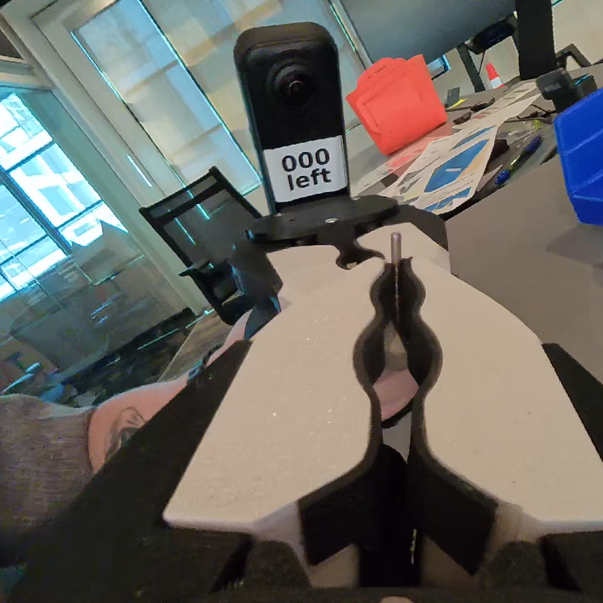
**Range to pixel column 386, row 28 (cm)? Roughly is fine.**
approx. 333 centimetres

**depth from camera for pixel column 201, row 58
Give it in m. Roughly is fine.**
approx. 4.90 metres

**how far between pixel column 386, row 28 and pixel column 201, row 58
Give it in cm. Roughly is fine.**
approx. 221 centimetres

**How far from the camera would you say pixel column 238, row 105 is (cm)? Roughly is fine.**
approx. 487 centimetres

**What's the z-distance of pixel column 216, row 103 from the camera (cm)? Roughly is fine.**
approx. 502 centimetres

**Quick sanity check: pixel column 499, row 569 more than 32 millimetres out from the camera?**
yes

